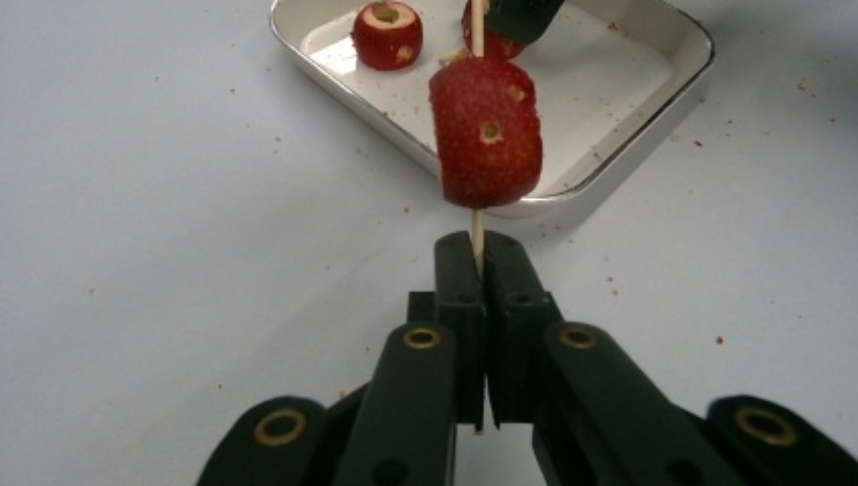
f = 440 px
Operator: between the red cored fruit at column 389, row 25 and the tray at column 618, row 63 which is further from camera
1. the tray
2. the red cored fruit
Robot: 1
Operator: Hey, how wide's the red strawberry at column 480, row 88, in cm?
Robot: 2.0 cm
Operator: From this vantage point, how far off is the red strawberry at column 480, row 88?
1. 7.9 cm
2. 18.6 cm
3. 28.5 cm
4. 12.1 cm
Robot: 1
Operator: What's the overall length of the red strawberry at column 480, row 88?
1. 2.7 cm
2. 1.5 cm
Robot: 1
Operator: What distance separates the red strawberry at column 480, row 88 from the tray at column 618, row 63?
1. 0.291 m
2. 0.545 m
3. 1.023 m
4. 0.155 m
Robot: 4
